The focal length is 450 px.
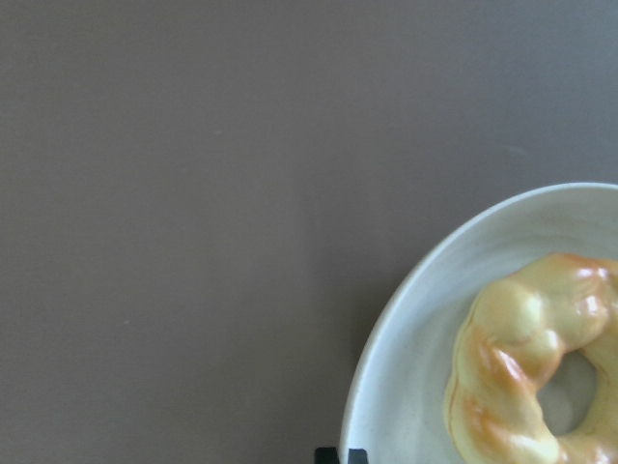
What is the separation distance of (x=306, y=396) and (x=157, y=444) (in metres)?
0.057

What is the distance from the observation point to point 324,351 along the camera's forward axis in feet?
0.554

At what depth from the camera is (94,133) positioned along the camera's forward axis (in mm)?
166

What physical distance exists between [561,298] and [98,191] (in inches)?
6.71

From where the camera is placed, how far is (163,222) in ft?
0.547

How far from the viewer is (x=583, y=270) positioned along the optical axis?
0.159 meters

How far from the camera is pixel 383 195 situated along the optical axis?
171 mm

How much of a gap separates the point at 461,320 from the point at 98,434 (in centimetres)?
14.0

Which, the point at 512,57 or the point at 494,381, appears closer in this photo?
the point at 494,381

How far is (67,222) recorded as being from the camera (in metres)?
0.165

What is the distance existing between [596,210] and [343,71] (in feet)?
0.353

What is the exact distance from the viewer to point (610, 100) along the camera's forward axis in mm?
177

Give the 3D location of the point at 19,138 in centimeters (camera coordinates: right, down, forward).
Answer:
(-10.7, -3.5, 16.5)

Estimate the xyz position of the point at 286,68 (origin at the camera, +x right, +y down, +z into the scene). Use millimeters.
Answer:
(-9, -63, 170)

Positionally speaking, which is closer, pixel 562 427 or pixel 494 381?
pixel 494 381

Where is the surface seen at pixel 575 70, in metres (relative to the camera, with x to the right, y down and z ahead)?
(0.105, -0.065, 0.176)

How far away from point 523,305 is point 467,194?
0.046m

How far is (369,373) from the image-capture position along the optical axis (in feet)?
0.536

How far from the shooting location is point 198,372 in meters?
0.166

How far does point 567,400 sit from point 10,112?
0.783 ft
